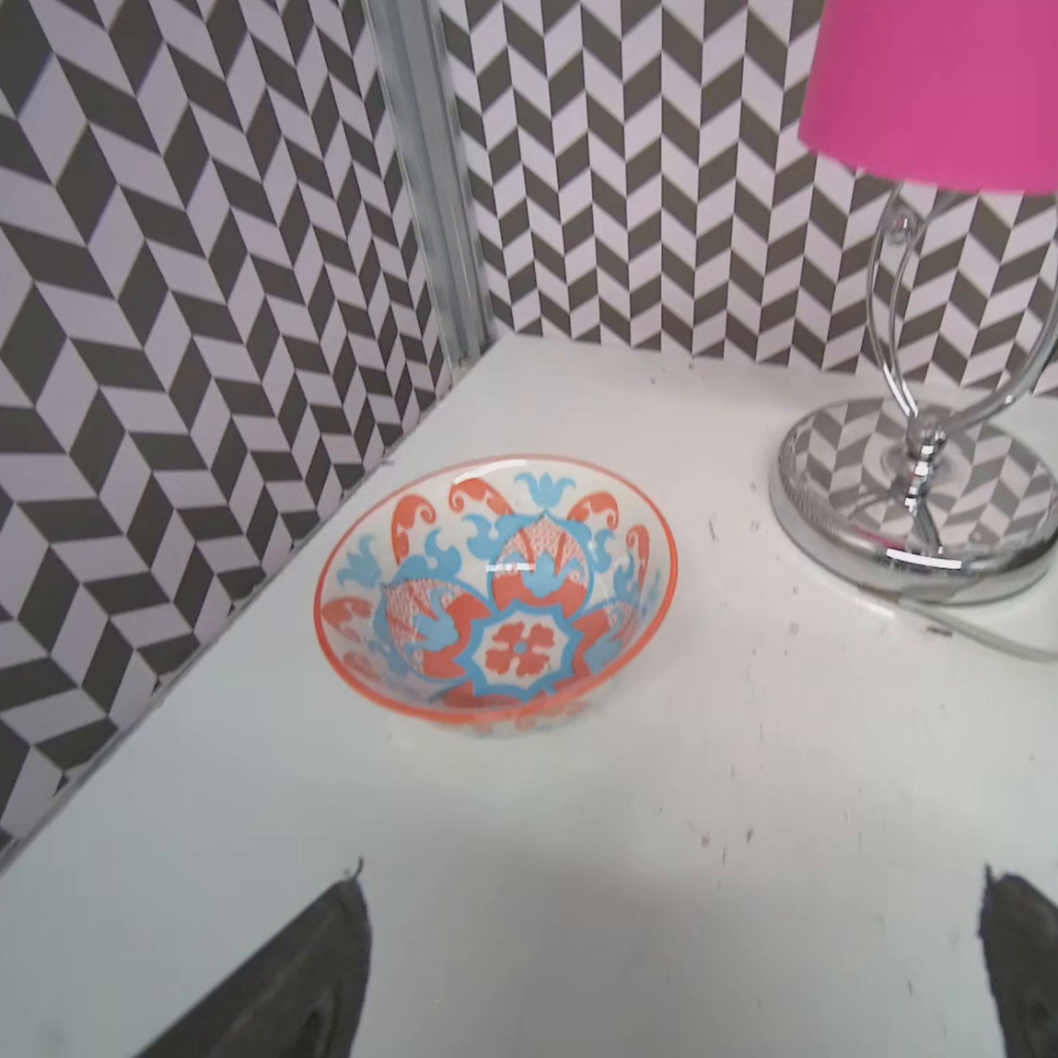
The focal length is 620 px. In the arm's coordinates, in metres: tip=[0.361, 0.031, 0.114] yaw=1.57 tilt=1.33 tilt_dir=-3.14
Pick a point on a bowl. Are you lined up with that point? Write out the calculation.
Bowl: pixel (496, 595)
Where the gripper would land, going straight down: below the image
Gap right in the image ≈ -0.054 m
Gap up in the image ≈ 0.145 m
Image right, in the arm's axes = (cos(yaw), sin(yaw)) = (cos(1.57), sin(1.57)) = (0.001, 1.000)
Image up, in the arm's axes = (-sin(yaw), cos(yaw)) = (-1.000, 0.001)
Move = gap right * image right + gap up * image up = -0.054 * (0.001, 1.000) + 0.145 * (-1.000, 0.001) = (-0.145, -0.054) m
Goal = tip + move = (0.361, 0.031) + (-0.145, -0.054) = (0.216, -0.023) m
Length of the move = sqrt((-0.145)^2 + (-0.054)^2) = 0.155 m
Lined up (within 0.02 m)? 0.155 >= 0.02, so no
